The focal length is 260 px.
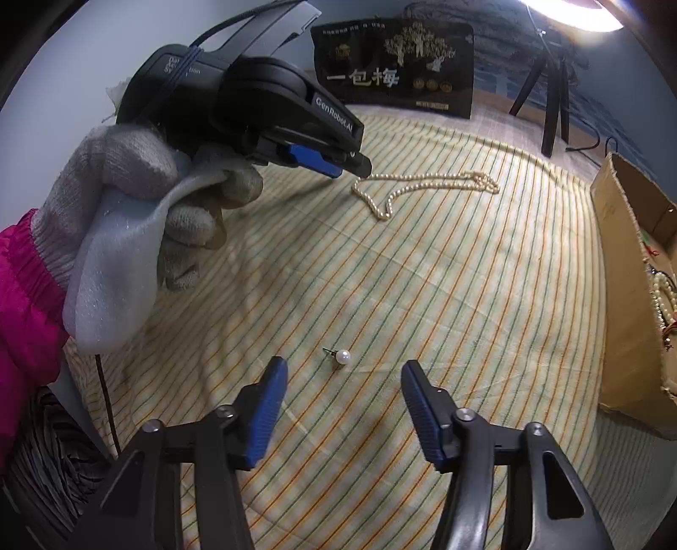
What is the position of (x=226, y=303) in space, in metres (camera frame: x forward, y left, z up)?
(0.180, 0.084, -0.007)

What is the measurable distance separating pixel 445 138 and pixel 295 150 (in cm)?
18.6

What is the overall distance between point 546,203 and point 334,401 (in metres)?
0.25

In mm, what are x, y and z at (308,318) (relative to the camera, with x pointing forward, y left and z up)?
(163, 21, -15)

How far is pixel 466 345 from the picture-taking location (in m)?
0.14

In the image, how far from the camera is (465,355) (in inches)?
5.29

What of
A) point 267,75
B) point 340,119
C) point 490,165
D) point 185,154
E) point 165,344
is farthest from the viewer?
point 490,165

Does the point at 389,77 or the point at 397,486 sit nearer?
the point at 397,486

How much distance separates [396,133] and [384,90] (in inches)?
4.57

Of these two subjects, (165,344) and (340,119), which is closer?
(340,119)

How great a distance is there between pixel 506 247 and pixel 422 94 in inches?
10.52

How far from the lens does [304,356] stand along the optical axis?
152 millimetres

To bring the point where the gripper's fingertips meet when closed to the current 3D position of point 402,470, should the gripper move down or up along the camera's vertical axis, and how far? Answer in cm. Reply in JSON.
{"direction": "down", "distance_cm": 5.6}

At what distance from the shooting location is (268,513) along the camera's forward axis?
0.11 m

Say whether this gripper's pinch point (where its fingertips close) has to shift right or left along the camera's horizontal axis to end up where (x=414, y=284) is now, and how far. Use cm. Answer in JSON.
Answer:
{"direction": "right", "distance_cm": 4.6}

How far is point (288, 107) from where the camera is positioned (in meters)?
0.09

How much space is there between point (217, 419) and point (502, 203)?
9.63 inches

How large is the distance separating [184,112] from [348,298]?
138mm

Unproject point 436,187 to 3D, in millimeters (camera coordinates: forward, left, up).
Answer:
(202, -83, 92)

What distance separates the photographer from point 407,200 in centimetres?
20.0

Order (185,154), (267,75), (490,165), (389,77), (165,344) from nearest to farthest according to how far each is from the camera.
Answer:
1. (267,75)
2. (185,154)
3. (165,344)
4. (490,165)
5. (389,77)

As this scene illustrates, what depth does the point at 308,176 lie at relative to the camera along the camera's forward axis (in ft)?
0.77

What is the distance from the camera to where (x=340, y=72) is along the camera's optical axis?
28.6cm

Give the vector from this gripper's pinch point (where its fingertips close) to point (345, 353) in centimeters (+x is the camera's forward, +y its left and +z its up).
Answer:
(1.7, -0.2, 0.3)

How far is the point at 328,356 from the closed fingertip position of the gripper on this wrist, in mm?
22

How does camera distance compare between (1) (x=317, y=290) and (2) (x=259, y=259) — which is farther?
(2) (x=259, y=259)

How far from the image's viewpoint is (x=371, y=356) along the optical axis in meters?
0.14
